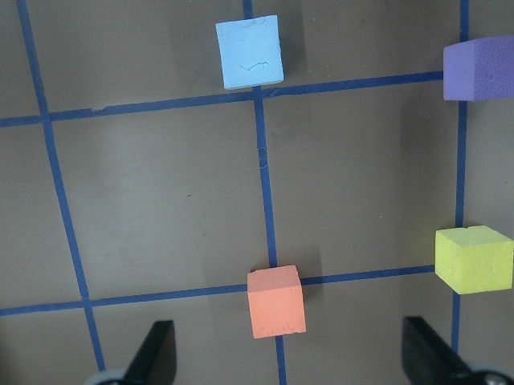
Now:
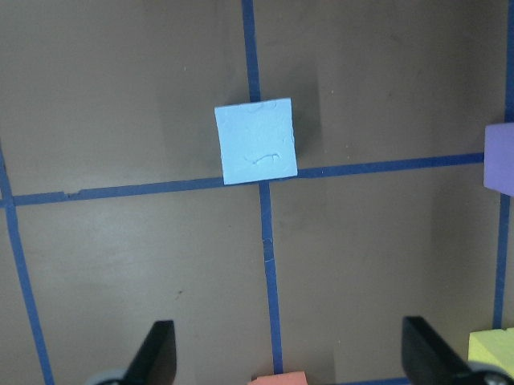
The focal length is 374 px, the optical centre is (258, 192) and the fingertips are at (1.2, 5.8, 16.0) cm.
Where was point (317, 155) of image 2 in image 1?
[302, 74]
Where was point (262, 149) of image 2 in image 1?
[255, 58]
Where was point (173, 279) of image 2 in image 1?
[183, 184]
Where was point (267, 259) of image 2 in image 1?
[261, 166]
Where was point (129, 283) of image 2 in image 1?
[146, 187]
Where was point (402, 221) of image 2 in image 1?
[375, 131]
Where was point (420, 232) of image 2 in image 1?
[391, 140]
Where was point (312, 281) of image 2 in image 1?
[300, 185]
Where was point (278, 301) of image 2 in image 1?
[271, 203]
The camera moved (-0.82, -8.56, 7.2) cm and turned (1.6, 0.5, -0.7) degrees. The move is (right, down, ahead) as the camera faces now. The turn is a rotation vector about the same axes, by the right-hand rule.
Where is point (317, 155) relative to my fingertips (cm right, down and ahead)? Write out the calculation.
Same point in image 1: (302, 74)
Lens distortion: small
Without the rotation = (302, 74) rotated by (-1.6, -0.5, 0.7) degrees = (300, 86)
Disparity in y = 86 − 155 = -69 px
Pixels from centre = 86 − 192 = -106 px
Depth = (focal length × move down − pixels from centre × move ahead) ÷ disparity = (374 × (-8.56) − (-106) × 7.2) ÷ (-69) = (-3201.44 − (-763.2)) ÷ (-69) = -2438.24 ÷ (-69) = 35.3 cm
Right of the camera = (x − centre x) × depth ÷ focal length = (317 − 258) × 35.3 ÷ 374 = 5.6 cm
Down from the camera = (y − centre y) × depth ÷ focal length = (155 − 192) × 35.3 ÷ 374 = -3.5 cm
From the fingertips = (right, down, depth) − fingertips = (5.6, -3.5, 35.3) − (1.2, 5.8, 16.0) = (4.4, -9.3, 19.3) cm
Would closing now pinch that exact spot? no
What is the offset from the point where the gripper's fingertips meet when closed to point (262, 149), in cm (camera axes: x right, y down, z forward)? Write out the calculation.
Same point in image 1: (255, 58)
Lens distortion: small
Without the rotation = (255, 58) rotated by (-1.6, -0.5, 0.7) degrees = (253, 70)
Disparity in y = 70 − 149 = -79 px
Pixels from centre = 70 − 192 = -122 px
Depth = (focal length × move down − pixels from centre × move ahead) ÷ disparity = (374 × (-8.56) − (-122) × 7.2) ÷ (-79) = (-3201.44 − (-878.4)) ÷ (-79) = -2323.04 ÷ (-79) = 29.4 cm
Right of the camera = (x − centre x) × depth ÷ focal length = (262 − 258) × 29.4 ÷ 374 = 0.3 cm
Down from the camera = (y − centre y) × depth ÷ focal length = (149 − 192) × 29.4 ÷ 374 = -3.4 cm
From the fingertips = (right, down, depth) − fingertips = (0.3, -3.4, 29.4) − (1.2, 5.8, 16.0) = (-0.9, -9.2, 13.4) cm
Would closing now pinch that exact spot? no
